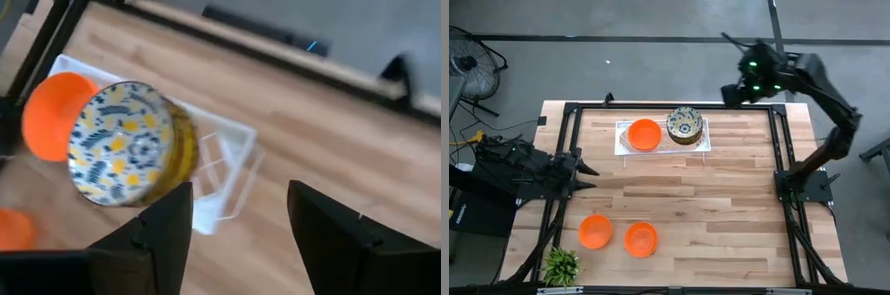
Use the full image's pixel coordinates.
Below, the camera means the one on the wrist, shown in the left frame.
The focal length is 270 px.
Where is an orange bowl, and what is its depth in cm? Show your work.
Position in the image: (52, 112)
Edge pixels: (35, 155), (73, 72)
Size in the image = √((73 − 35)² + (155 − 72)²) = 91 px
Physical size ≈ 12.0 cm
Distance from the camera = focal length × physical size / size in the image = 270 × 12.0 / 91 = 35.6 cm
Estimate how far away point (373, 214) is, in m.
0.409
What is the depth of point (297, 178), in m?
0.448
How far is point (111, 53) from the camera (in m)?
0.600
